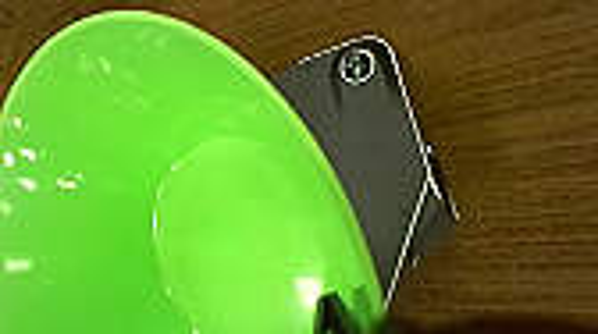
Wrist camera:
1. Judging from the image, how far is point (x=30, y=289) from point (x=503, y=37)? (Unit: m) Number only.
0.797
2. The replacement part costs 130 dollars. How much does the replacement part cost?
130 dollars
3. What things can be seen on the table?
a green bowl and a flat dark grey object
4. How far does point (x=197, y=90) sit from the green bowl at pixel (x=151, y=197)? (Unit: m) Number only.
0.069
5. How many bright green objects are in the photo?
one
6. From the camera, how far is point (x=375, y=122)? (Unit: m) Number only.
0.466
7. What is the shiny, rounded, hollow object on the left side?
a bowl
